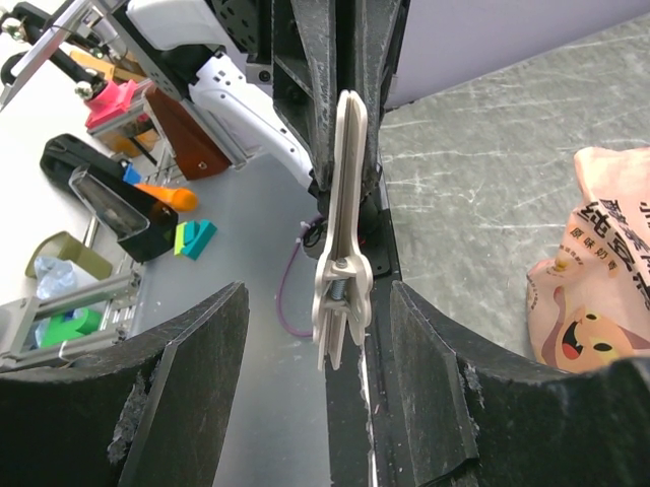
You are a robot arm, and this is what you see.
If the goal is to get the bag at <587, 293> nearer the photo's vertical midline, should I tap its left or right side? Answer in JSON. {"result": "right"}
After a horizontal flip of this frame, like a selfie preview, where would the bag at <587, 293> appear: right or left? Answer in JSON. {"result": "left"}
